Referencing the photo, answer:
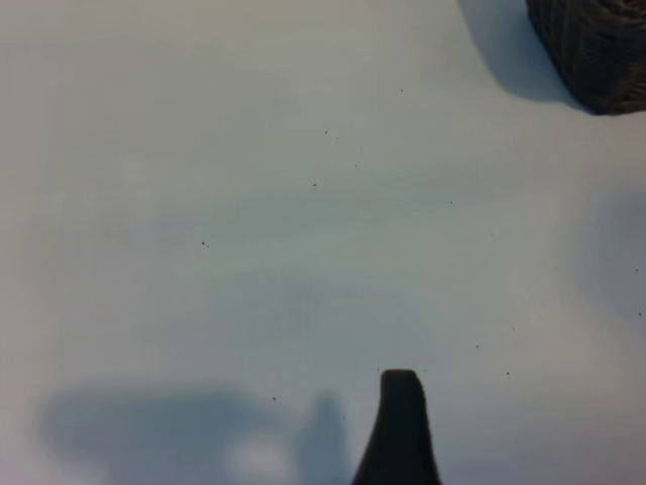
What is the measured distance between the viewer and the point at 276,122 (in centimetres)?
43.1

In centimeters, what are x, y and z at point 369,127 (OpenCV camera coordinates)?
(3.3, -8.4, 43.1)

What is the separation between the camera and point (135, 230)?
0.383m

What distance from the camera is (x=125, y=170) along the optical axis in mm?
405

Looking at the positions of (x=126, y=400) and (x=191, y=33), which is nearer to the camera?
(x=126, y=400)

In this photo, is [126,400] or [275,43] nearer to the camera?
[126,400]

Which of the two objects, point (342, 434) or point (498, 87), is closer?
point (342, 434)

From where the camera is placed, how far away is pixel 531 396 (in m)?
0.340

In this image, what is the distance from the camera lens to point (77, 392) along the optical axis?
332mm

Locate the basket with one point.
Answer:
(596, 52)

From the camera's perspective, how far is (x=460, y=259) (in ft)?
1.248

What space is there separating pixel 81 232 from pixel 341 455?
239 millimetres

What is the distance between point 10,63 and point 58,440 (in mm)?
315

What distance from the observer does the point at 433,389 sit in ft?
1.114

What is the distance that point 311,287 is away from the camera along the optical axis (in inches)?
14.44

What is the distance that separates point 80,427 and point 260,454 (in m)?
0.113

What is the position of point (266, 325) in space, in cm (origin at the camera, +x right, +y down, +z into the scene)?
(-4.2, 6.6, 35.4)

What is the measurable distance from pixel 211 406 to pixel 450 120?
11.36 inches
